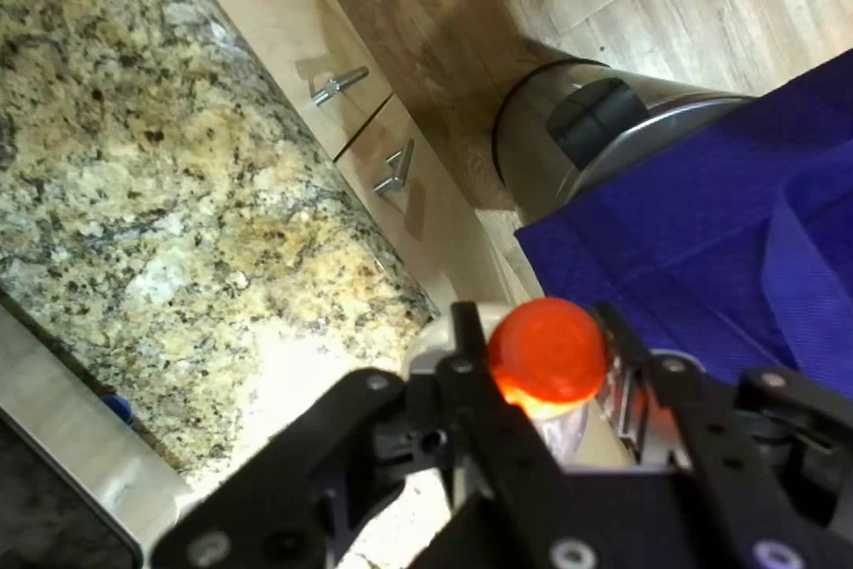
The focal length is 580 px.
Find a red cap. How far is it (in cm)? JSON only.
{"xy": [546, 342], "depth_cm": 15.0}
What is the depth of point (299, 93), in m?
0.463
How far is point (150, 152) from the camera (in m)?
0.304
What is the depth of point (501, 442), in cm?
9.4
